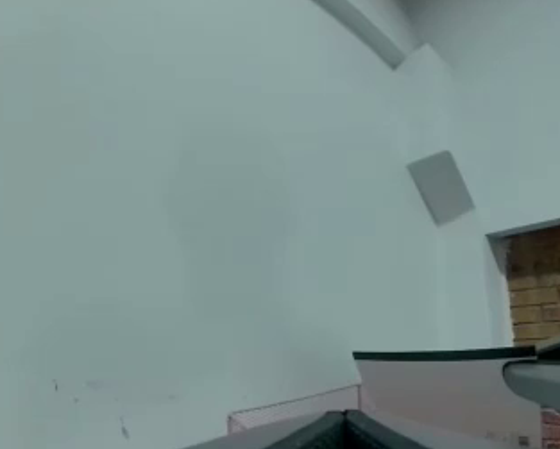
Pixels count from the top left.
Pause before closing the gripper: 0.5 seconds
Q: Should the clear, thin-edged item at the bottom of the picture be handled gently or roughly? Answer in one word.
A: Gently
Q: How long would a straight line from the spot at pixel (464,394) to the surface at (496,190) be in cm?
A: around 76.4 cm
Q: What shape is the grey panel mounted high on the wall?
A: Roughly rectangular
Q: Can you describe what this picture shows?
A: A tilted view of a large, pale, mostly bare wall with a grey panel on it, an opening showing brickwork at the right, and dark gripper parts at the bottom edge.
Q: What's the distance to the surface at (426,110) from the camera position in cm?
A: around 78.0 cm
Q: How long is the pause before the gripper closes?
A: 0.5 seconds
